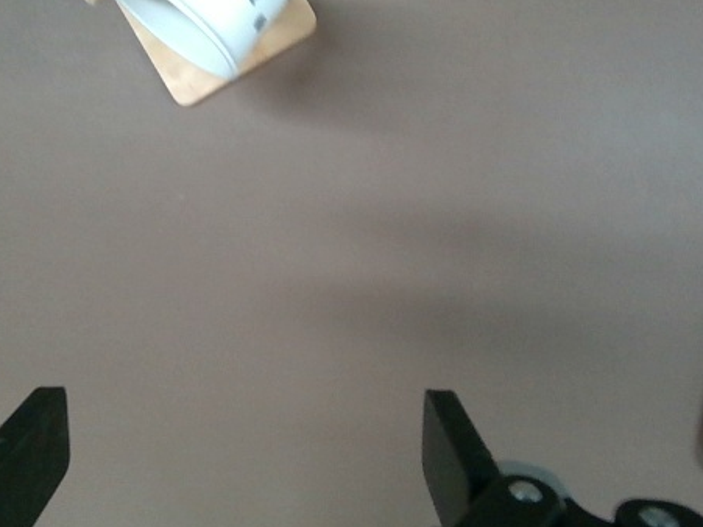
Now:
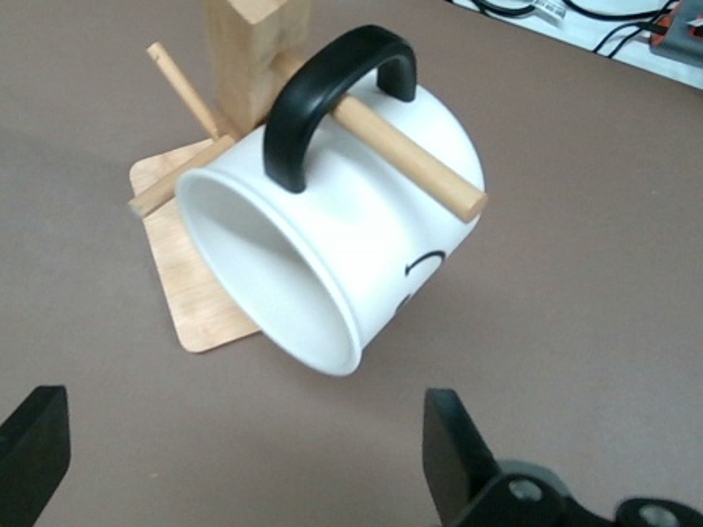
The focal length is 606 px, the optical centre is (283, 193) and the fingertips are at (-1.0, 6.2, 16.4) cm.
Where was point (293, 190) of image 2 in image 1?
out of view
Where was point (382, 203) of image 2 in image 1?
out of view
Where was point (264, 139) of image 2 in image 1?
out of view
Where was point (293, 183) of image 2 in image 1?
out of view
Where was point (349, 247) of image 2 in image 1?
out of view
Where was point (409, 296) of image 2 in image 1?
[266, 18]
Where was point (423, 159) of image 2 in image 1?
out of view
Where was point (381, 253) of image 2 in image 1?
out of view
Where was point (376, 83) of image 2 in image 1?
out of view
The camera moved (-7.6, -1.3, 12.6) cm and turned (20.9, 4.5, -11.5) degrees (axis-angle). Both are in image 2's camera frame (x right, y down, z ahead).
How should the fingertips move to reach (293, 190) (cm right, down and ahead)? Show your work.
In image 1: out of view, so can't triangulate
Estimated depth: about 19.3 cm
Right of the camera = (x - centre x) * depth / focal length = (293 - 283) * 19.3 / 606 = 0.3 cm
Down from the camera = (y - centre y) * depth / focal length = (190 - 193) * 19.3 / 606 = -0.1 cm
From the fingertips = (right, down, depth) - fingertips = (0.3, -0.1, 19.3) - (-1.0, 6.2, 16.4) = (1.3, -6.3, 2.9) cm
Between the fingers? no
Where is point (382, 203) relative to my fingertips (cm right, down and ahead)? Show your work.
In image 1: out of view, so can't triangulate
Estimated depth: about 20.1 cm
Right of the camera = (x - centre x) * depth / focal length = (382 - 283) * 20.1 / 606 = 3.3 cm
Down from the camera = (y - centre y) * depth / focal length = (203 - 193) * 20.1 / 606 = 0.3 cm
From the fingertips = (right, down, depth) - fingertips = (3.3, 0.3, 20.1) - (-1.0, 6.2, 16.4) = (4.3, -5.9, 3.7) cm
Between the fingers? no
